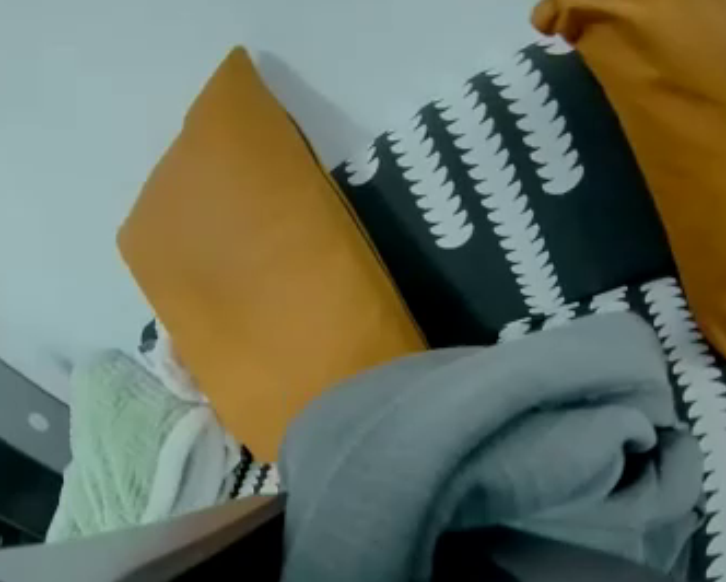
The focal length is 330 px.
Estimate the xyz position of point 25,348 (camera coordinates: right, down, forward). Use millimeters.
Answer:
(-1400, 197, 951)

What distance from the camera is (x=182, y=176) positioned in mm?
350

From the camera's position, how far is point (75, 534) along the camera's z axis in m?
0.40

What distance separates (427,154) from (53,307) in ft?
3.38

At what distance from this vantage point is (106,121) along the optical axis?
0.38 m

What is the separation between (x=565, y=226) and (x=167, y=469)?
60.4 cm

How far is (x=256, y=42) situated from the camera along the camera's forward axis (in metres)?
0.32

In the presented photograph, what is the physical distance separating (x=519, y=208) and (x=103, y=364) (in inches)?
27.25

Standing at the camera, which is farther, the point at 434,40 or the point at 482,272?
the point at 482,272

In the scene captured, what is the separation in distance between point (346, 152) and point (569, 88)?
25.2 cm

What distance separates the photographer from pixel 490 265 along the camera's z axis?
0.38 m

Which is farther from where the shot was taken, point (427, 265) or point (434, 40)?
point (427, 265)

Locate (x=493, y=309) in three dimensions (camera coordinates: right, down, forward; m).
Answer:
(0.167, 0.021, 0.415)

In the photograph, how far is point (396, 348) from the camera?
1.079 ft

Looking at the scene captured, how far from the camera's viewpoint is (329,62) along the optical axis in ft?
1.08

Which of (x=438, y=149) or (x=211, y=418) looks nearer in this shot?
(x=438, y=149)

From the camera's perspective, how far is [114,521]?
1.225 feet

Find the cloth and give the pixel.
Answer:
(497, 434)
